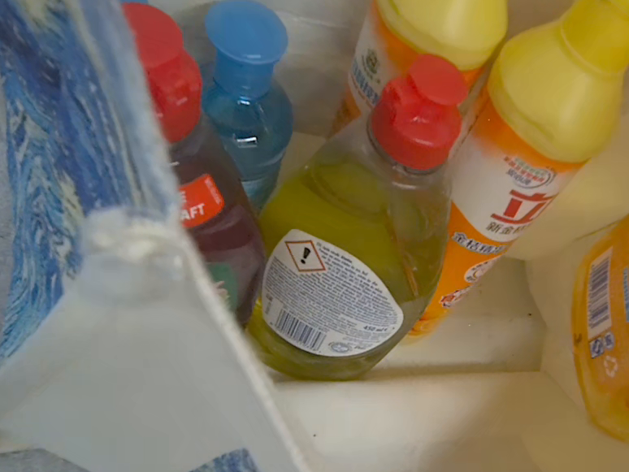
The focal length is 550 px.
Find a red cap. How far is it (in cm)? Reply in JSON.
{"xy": [416, 123], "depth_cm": 18.0}
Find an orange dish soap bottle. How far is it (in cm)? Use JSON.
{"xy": [438, 4], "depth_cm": 19.7}
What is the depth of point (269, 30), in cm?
21.5
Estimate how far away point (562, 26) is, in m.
0.195
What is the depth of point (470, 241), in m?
0.260
